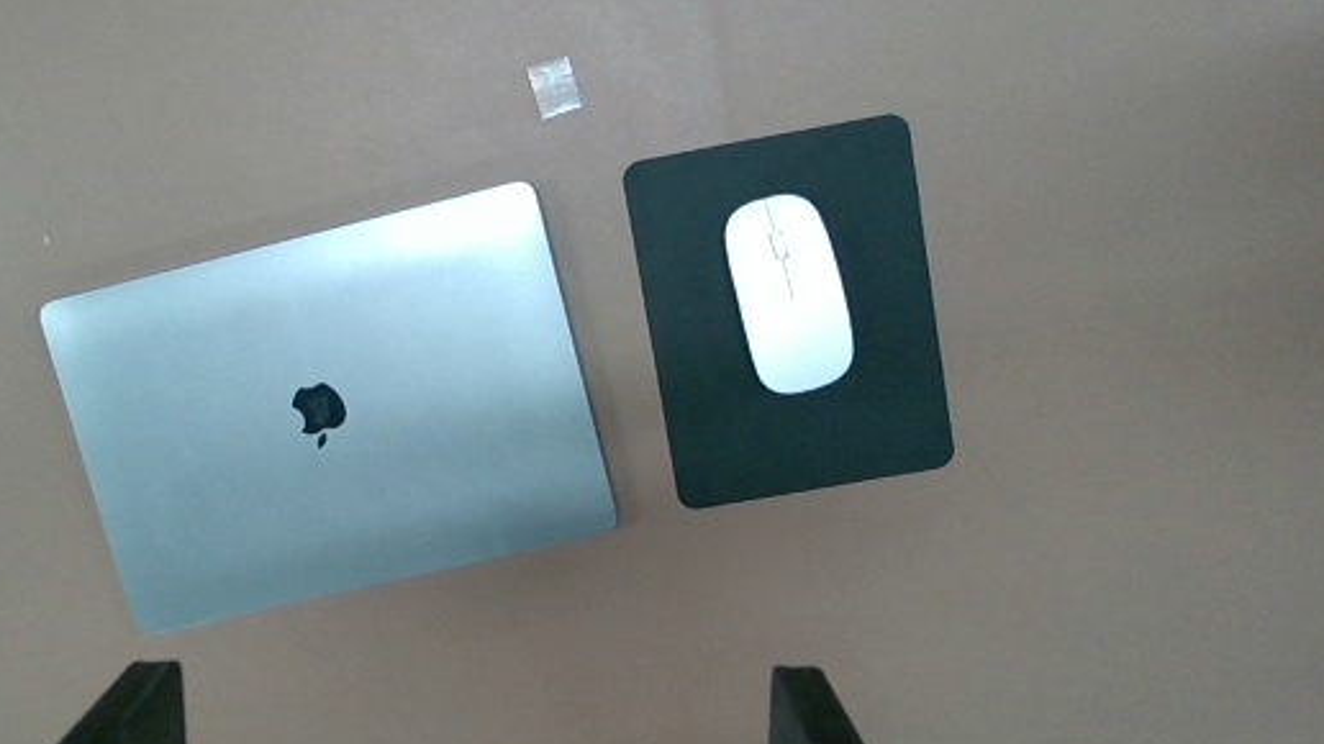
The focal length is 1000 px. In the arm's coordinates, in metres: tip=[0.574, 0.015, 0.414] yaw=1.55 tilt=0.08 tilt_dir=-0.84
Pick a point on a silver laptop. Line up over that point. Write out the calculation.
Silver laptop: at (337, 411)
Where the gripper would land: (567, 319)
Gap right in the picture: about -0.135 m
Gap up in the picture: about -0.052 m
Picture right, in the arm's axes = (cos(yaw), sin(yaw)) = (cos(1.55), sin(1.55)) = (0.021, 1.000)
Picture up, in the arm's axes = (-sin(yaw), cos(yaw)) = (-1.000, 0.021)
Move = gap right * picture right + gap up * picture up = -0.135 * (0.021, 1.000) + (-0.052) * (-1.000, 0.021) = (0.049, -0.136) m
New position = tip + move = (0.574, 0.015) + (0.049, -0.136) = (0.623, -0.121) m
Length of the move = sqrt(0.049^2 + (-0.136)^2) = 0.145 m
Lined up before the move (within 0.02 m)? 0.145 >= 0.02, so no
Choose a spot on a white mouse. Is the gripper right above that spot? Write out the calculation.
White mouse: at (781, 257)
Where the gripper would land: (567, 319)
Gap right in the picture: about 0.119 m
Gap up in the picture: about 0.033 m
Picture right, in the arm's axes = (cos(yaw), sin(yaw)) = (cos(1.55), sin(1.55)) = (0.021, 1.000)
Picture up, in the arm's axes = (-sin(yaw), cos(yaw)) = (-1.000, 0.021)
Move = gap right * picture right + gap up * picture up = 0.119 * (0.021, 1.000) + 0.033 * (-1.000, 0.021) = (-0.031, 0.120) m
New position = tip + move = (0.574, 0.015) + (-0.031, 0.120) = (0.543, 0.135) m
Length of the move = sqrt((-0.031)^2 + 0.120^2) = 0.124 m
Lined up (within 0.02 m)? 0.124 >= 0.02, so no
